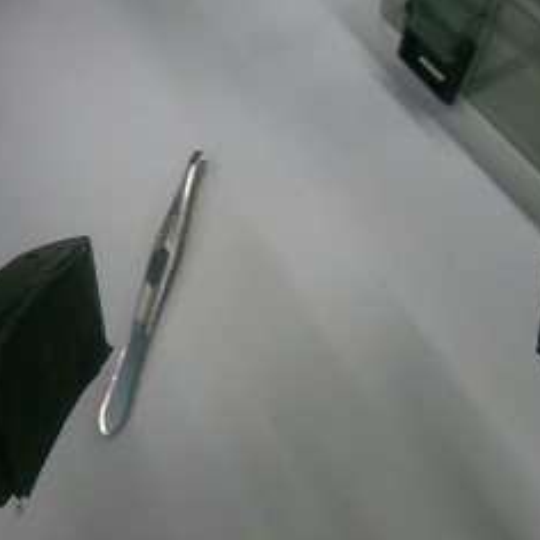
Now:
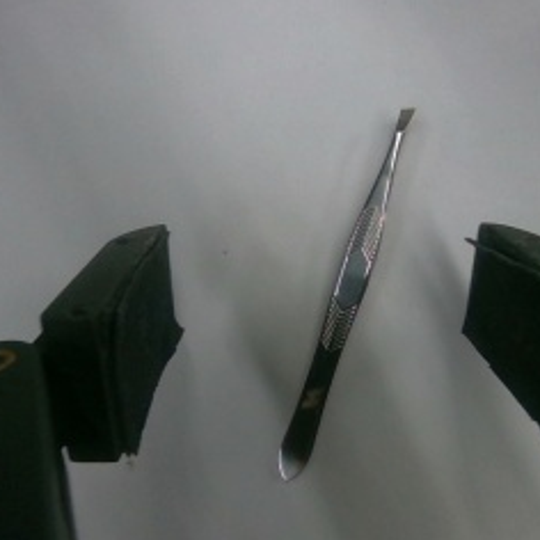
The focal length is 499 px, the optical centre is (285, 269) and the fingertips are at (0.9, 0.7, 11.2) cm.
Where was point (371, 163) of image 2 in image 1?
[175, 189]
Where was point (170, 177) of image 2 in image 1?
[29, 213]
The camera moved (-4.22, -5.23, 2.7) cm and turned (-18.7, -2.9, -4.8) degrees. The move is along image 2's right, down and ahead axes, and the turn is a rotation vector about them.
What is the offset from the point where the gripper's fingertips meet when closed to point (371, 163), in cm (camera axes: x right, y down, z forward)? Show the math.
In image 1: (175, 189)
Lens distortion: small
Without the rotation = (175, 189) rotated by (18.7, 2.9, 4.8) degrees = (205, -2)
Parallax in x = 205 - 371 = -166 px
Pixels from centre = 205 - 285 = -80 px
Depth = (focal length * move right - pixels from centre * move ahead) / parallax = (499 * (-4.22) - (-80) * 2.7) / (-166) = (-2105.78 - (-216)) / (-166) = -1889.78 / (-166) = 11.4 cm
Right of the camera = (x - centre x) * depth / focal length = (371 - 285) * 11.4 / 499 = 2.0 cm
Down from the camera = (y - centre y) * depth / focal length = (163 - 269) * 11.4 / 499 = -2.4 cm
From the fingertips = (right, down, depth) - fingertips = (2.0, -2.4, 11.4) - (0.9, 0.7, 11.2) = (1.1, -3.1, 0.2) cm
Is that point where the fingertips would close? no
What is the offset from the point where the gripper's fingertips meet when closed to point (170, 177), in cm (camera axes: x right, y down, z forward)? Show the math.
In image 1: (29, 213)
Lens distortion: small
Without the rotation = (29, 213) rotated by (18.7, 2.9, 4.8) degrees = (49, 16)
Parallax in y = 16 - 177 = -161 px
Pixels from centre = 16 - 269 = -253 px
Depth = (focal length * move down - pixels from centre * move ahead) / parallax = (499 * (-5.23) - (-253) * 2.7) / (-161) = (-2609.77 - (-683.1)) / (-161) = -1926.67 / (-161) = 12.0 cm
Right of the camera = (x - centre x) * depth / focal length = (170 - 285) * 12.0 / 499 = -2.8 cm
Down from the camera = (y - centre y) * depth / focal length = (177 - 269) * 12.0 / 499 = -2.2 cm
From the fingertips = (right, down, depth) - fingertips = (-2.8, -2.2, 12.0) - (0.9, 0.7, 11.2) = (-3.7, -2.9, 0.8) cm
Is that point where the fingertips would close? no
